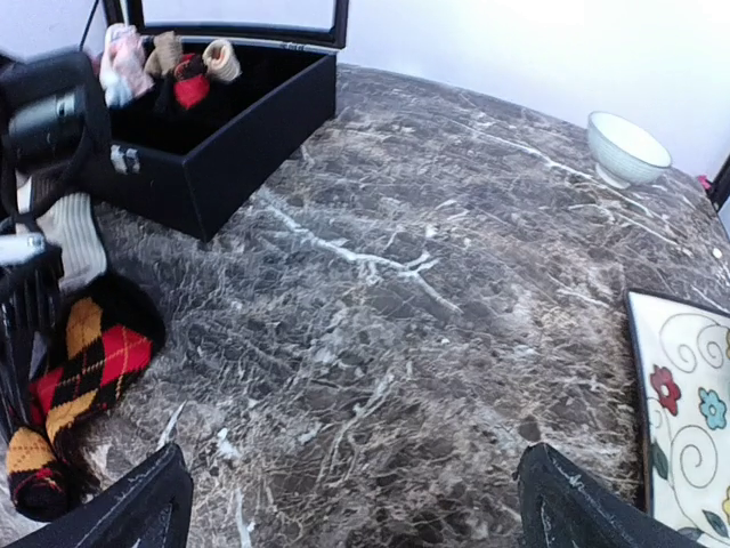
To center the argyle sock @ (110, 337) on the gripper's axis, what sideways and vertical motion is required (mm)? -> left 158 millimeters; down 42 millimeters
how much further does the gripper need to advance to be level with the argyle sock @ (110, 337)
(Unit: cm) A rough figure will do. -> about 11 centimeters
